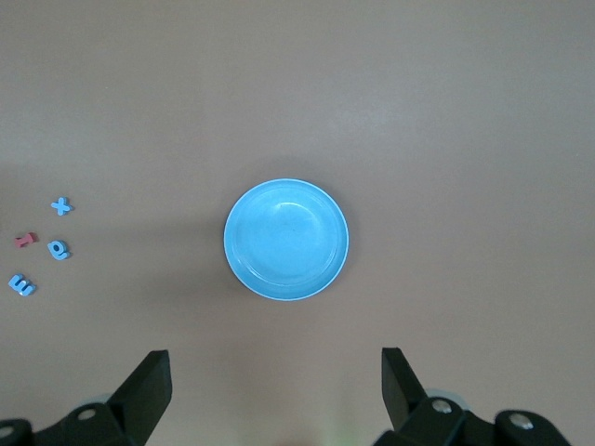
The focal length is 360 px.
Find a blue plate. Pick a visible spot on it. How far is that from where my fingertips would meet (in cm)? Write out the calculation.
Where the fingertips would meet: pixel (275, 355), depth ≈ 16.4 cm
Blue plate: pixel (286, 238), depth ≈ 59.0 cm
Ahead = object depth − fingertip depth = 59.0 − 16.4 = 42.6 cm
Right of the fingertips ≈ -1.0 cm
Down from the fingertips ≈ -3.7 cm
Distance = √(ahead² + right² + down²) = √(42.6² + (-1.0)² + (-3.7)²) = 42.8 cm
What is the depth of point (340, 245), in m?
0.579
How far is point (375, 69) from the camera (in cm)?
55.0
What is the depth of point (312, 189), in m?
0.562
